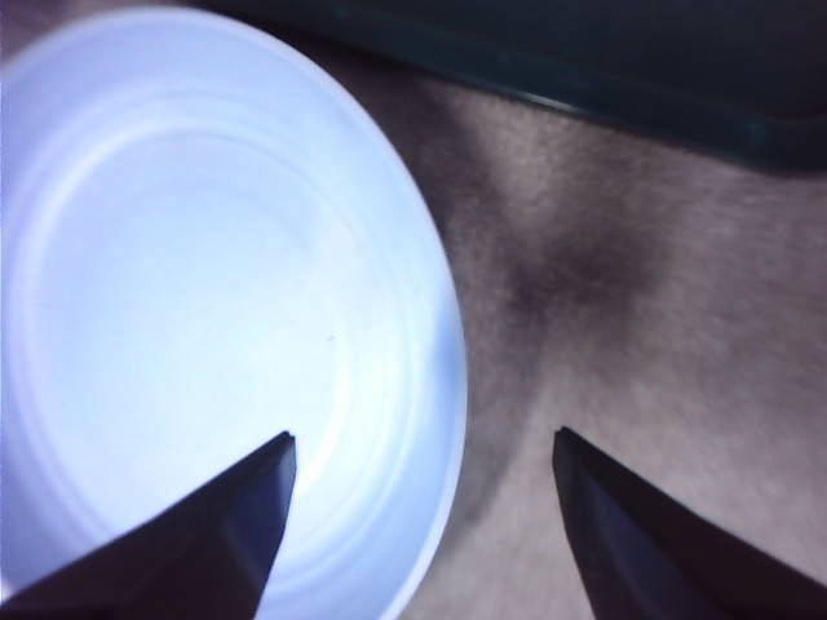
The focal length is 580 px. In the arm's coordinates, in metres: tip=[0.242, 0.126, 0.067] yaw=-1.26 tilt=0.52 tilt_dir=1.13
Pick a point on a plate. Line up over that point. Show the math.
Plate: at (228, 277)
Going straight down, the gripper lands at: (467, 422)
Error right in the image ≈ -0.084 m
Error up in the image ≈ 0.036 m
Image right, in the arm's axes = (cos(yaw), sin(yaw)) = (cos(-1.26), sin(-1.26)) = (0.306, -0.952)
Image up, in the arm's axes = (-sin(yaw), cos(yaw)) = (0.952, 0.306)
Move = error right × image right + error up × image up = -0.084 × (0.306, -0.952) + 0.036 × (0.952, 0.306) = (0.009, 0.091) m
New position = tip + move = (0.242, 0.126) + (0.009, 0.091) = (0.251, 0.217) m
Distance to move = √(0.009² + 0.091²) = 0.091 m
Lined up to begin with (within 0.02 m)? 0.091 ≥ 0.02, so no
